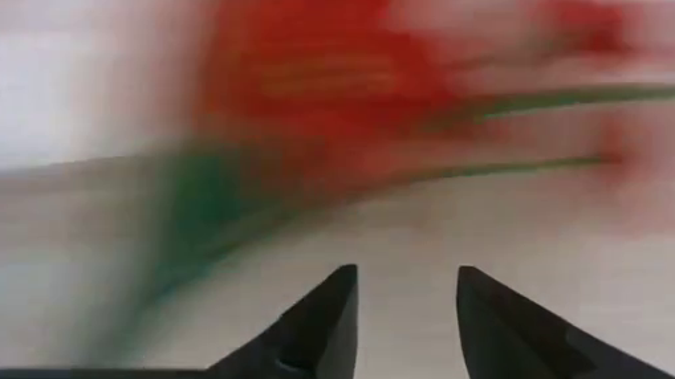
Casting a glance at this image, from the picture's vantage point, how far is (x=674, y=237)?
0.346 ft

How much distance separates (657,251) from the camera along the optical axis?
107 mm

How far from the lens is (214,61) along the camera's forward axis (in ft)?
0.34

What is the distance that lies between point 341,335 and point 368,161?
0.154 feet

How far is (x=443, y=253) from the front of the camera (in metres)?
0.11

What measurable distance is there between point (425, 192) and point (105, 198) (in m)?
0.08

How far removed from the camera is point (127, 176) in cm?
11.1

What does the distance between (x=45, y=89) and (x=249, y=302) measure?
0.238 feet

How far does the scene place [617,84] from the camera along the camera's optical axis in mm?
98

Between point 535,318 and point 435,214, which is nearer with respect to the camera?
point 535,318

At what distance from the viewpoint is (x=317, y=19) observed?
0.326ft

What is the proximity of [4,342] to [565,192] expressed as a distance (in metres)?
0.16

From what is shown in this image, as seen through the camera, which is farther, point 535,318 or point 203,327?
point 203,327

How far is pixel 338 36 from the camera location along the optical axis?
0.10m

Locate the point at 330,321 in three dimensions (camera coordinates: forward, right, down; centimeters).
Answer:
(7.1, -0.1, 2.2)

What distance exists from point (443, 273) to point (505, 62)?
0.06 m

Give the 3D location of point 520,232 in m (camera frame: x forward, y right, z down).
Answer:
(0.108, 0.048, 0.011)

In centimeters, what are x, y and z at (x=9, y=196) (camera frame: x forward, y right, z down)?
(11.5, -8.4, 0.2)

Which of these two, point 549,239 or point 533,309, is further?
point 549,239

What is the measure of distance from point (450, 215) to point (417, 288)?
22mm

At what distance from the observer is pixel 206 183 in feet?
0.36
